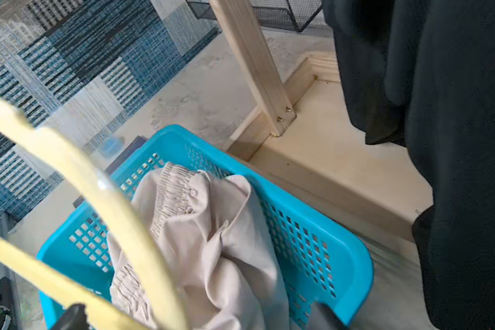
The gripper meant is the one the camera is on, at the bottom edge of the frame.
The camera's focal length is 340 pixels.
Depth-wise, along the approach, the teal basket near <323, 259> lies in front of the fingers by 171 mm.
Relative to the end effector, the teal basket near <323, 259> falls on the right.
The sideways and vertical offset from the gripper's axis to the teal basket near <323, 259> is 114 mm right and 154 mm down.
